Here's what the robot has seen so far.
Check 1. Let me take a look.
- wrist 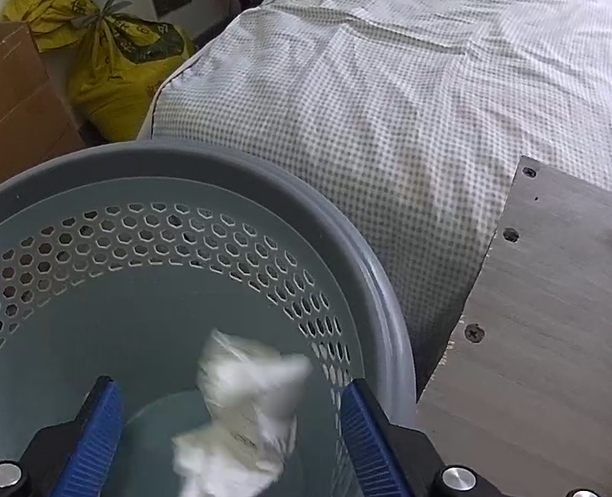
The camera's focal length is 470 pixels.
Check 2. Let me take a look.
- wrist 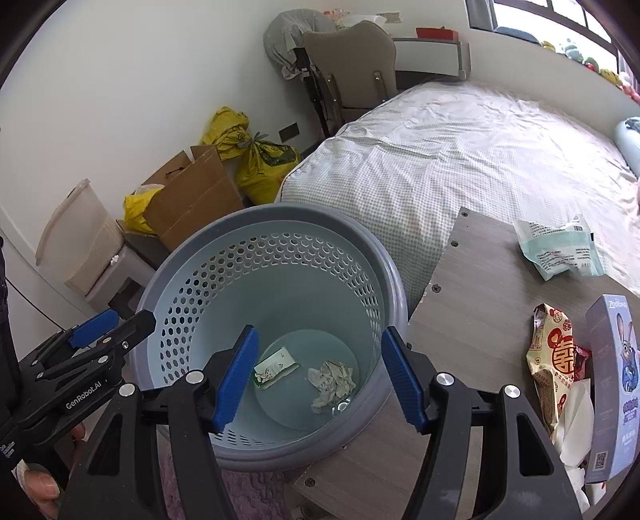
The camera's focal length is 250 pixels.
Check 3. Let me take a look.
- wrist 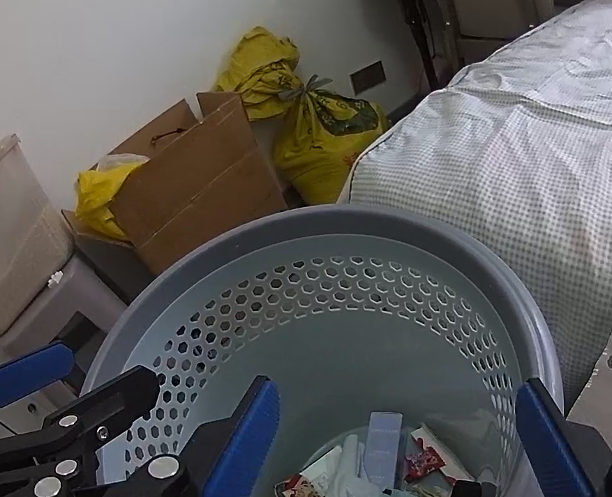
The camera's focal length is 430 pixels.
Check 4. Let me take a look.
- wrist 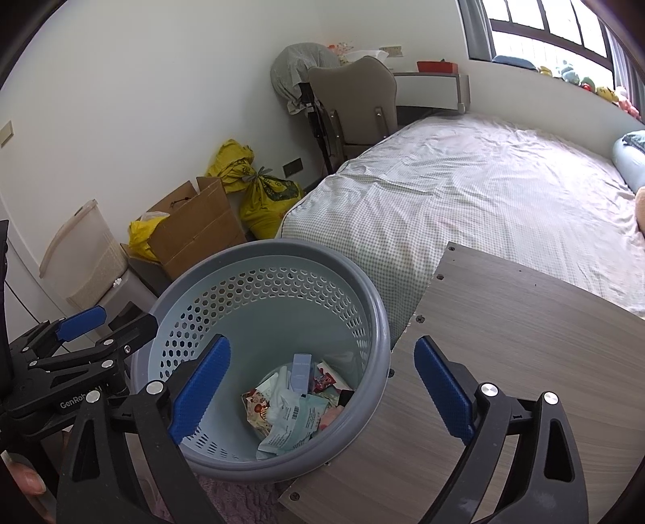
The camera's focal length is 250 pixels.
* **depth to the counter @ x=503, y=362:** 156 mm.
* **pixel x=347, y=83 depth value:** 916 mm.
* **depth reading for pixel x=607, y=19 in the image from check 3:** 704 mm.
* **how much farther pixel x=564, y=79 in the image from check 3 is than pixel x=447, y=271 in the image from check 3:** 305 mm.
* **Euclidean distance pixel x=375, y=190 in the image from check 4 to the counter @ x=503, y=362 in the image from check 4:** 486 mm.
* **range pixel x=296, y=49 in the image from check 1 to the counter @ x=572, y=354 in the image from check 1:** 442 mm.
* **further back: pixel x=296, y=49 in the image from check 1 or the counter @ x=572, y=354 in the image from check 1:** Pixel x=296, y=49 in the image from check 1.
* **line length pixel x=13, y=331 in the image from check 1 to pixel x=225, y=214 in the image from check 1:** 165 mm.
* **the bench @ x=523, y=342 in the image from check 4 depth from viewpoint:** 160 mm.
